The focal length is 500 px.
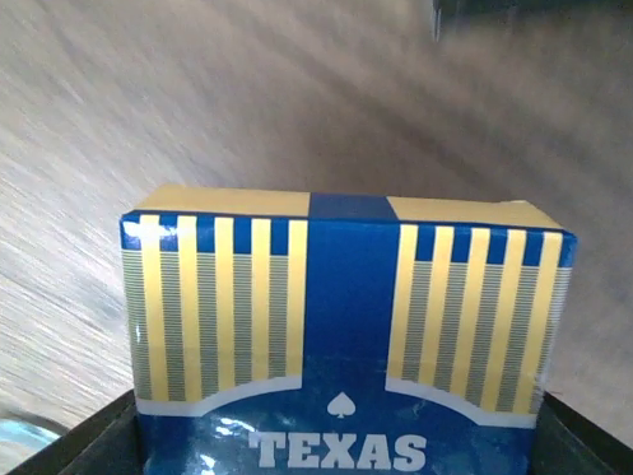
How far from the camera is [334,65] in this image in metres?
0.136

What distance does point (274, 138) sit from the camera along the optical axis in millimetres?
140

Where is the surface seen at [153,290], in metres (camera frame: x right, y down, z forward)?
(-0.023, 0.008, 0.070)

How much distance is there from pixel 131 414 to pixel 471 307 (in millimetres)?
54

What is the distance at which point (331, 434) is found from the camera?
0.074 metres

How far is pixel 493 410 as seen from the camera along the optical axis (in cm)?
7.4

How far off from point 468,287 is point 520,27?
0.099 meters

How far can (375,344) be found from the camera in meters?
0.071

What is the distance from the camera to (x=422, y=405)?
0.073 m

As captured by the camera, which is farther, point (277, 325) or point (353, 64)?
point (353, 64)

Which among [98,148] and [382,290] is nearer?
[382,290]

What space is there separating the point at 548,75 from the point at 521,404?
0.102 m

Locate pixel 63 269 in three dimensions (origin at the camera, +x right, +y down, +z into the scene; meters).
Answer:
(-0.074, 0.009, 0.146)

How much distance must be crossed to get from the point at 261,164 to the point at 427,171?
0.047 m

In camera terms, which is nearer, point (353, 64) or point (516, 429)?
point (516, 429)

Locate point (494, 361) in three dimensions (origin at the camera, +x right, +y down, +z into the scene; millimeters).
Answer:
(26, 18, 72)

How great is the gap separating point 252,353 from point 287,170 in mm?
79

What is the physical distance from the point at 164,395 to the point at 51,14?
0.112 meters

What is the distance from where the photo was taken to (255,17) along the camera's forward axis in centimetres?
13.3

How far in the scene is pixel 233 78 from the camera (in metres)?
0.136

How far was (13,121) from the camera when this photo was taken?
0.137m
